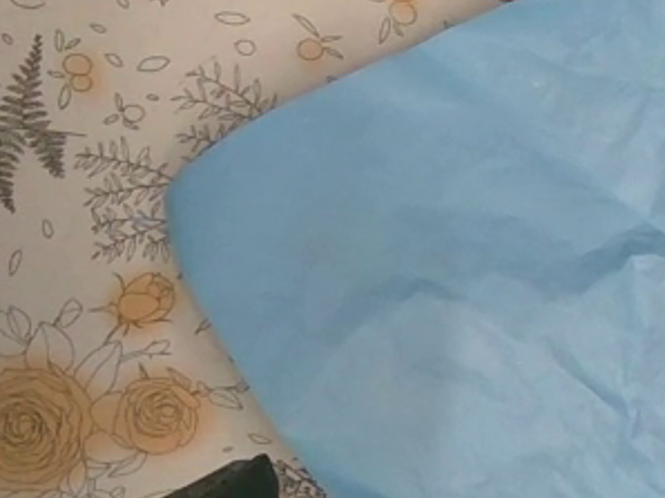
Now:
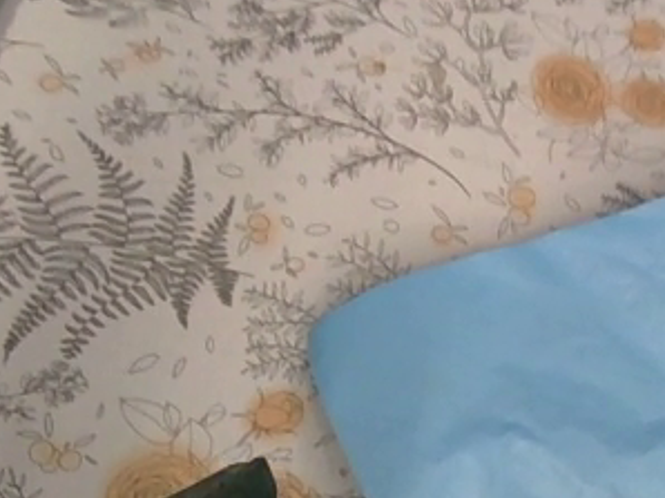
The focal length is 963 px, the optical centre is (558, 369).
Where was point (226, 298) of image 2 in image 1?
[56, 167]
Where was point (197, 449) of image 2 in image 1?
[57, 357]
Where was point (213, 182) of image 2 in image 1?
[8, 18]
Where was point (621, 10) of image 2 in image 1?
out of view
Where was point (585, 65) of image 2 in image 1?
out of view
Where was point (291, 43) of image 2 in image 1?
out of view
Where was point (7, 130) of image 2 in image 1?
out of view
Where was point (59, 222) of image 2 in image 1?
out of view
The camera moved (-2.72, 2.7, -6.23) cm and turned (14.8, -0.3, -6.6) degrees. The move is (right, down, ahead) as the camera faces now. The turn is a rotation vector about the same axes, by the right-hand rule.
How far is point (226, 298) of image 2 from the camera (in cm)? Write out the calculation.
Match in image 1: (56, 167)
Lens distortion: small
With the camera's turn undone = (56, 167) rotated by (-14.8, 0.3, 6.6) degrees = (88, 364)
Parallax in x = 88 - 226 = -138 px
Pixels from centre = 88 - 558 = -470 px
Depth = (focal length · move right - pixels from centre · move ahead) / parallax = (963 · (-2.72) - (-470) · (-6.23)) / (-138) = (-2619.36 - 2928.1) / (-138) = -5547.46 / (-138) = 40.2 cm
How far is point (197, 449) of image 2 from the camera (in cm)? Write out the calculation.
Match in image 1: (57, 357)
Lens distortion: small
With the camera's turn undone = (57, 357) rotated by (-14.8, 0.3, 6.6) degrees = (42, 550)
Parallax in x = 42 - 197 = -155 px
Pixels from centre = 42 - 558 = -516 px
Depth = (focal length · move right - pixels from centre · move ahead) / parallax = (963 · (-2.72) - (-516) · (-6.23)) / (-155) = (-2619.36 - 3214.68) / (-155) = -5834.04 / (-155) = 37.6 cm
